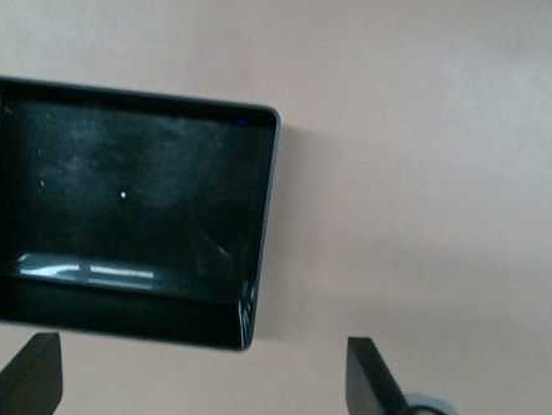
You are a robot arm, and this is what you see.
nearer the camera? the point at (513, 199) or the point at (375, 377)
The point at (375, 377)
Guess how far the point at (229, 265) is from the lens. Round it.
58 centimeters
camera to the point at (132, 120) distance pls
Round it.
54 centimeters
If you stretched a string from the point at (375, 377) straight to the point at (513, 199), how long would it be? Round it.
52 centimeters
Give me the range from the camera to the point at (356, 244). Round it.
58 centimeters
